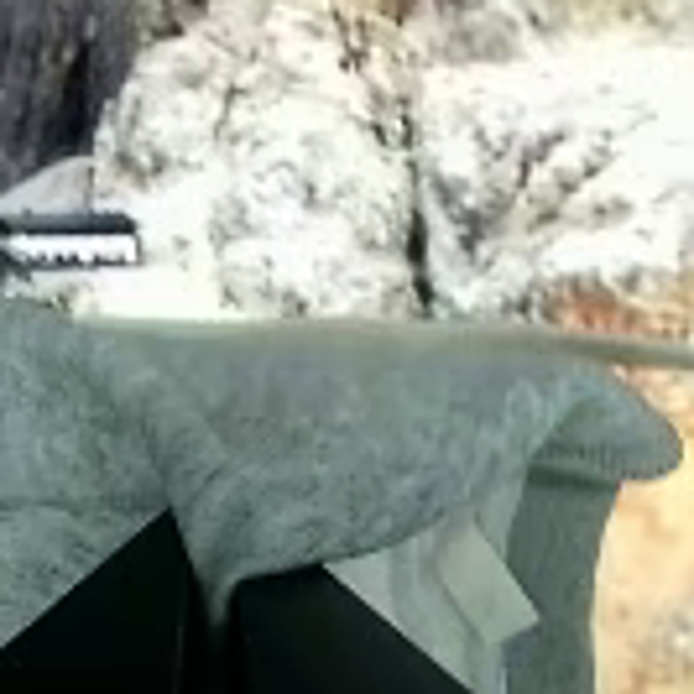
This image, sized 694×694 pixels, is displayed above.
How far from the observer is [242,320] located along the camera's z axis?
0.291 meters

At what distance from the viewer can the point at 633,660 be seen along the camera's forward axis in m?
0.292

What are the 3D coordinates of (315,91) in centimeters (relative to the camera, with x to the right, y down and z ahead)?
(-0.8, -6.0, 28.5)

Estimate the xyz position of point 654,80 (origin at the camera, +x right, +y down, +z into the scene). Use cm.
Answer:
(6.7, -5.9, 27.8)

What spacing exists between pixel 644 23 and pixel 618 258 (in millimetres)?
52

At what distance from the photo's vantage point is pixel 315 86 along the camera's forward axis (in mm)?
285

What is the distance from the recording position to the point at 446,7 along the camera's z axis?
0.281 metres

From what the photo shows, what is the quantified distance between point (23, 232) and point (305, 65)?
8.1 cm

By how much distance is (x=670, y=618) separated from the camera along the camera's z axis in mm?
290

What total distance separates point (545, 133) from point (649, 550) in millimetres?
100

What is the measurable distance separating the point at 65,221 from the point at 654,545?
0.161 metres

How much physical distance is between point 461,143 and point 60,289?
0.104 meters

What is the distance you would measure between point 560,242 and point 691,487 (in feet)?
0.210

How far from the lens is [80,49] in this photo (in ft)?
0.946

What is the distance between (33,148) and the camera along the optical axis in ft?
0.959

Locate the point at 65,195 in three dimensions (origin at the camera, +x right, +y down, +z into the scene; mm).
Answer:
(-70, -38, 292)

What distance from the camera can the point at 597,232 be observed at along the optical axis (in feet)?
0.929

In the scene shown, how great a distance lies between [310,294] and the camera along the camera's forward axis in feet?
0.948
